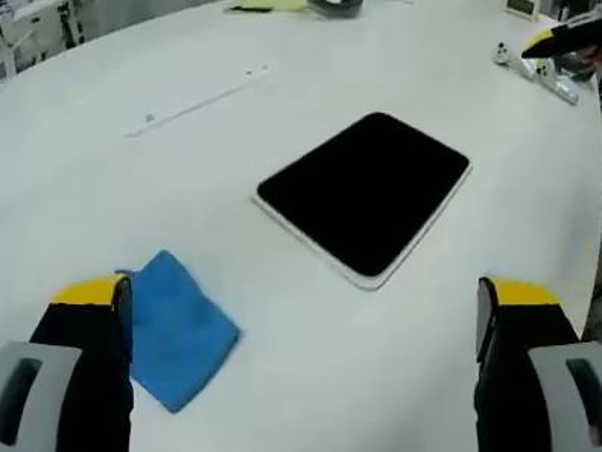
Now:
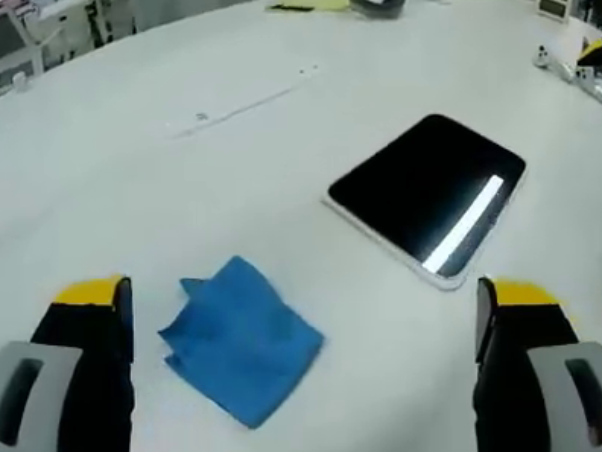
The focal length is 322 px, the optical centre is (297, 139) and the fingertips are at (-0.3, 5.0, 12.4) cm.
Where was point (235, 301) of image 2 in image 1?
[161, 292]
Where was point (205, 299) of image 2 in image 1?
[135, 289]
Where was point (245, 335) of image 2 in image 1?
[169, 325]
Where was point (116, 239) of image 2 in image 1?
[71, 236]
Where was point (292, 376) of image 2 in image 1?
[211, 366]
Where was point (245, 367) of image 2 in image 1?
[168, 355]
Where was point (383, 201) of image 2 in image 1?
[312, 200]
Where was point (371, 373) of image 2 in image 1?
[287, 368]
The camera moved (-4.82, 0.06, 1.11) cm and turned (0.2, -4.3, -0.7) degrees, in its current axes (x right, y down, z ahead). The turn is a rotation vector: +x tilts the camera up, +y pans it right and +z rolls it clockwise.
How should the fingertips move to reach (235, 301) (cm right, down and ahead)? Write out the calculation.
Same point in image 1: (161, 292)
Lens distortion: too large to triangulate
Estimated depth ≈ 21.9 cm
Right of the camera ≈ -4.7 cm
Down from the camera ≈ 12.2 cm
From the fingertips = (right, down, depth) − fingertips = (-4.7, 12.2, 21.9) − (-0.3, 5.0, 12.4) = (-4.4, 7.2, 9.5) cm
Between the fingers? no
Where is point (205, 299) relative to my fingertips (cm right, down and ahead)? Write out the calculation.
Same point in image 1: (135, 289)
Lens distortion: too large to triangulate
Estimated depth ≈ 22.2 cm
Right of the camera ≈ -7.1 cm
Down from the camera ≈ 12.4 cm
From the fingertips = (right, down, depth) − fingertips = (-7.1, 12.4, 22.2) − (-0.3, 5.0, 12.4) = (-6.8, 7.4, 9.8) cm
Between the fingers? no
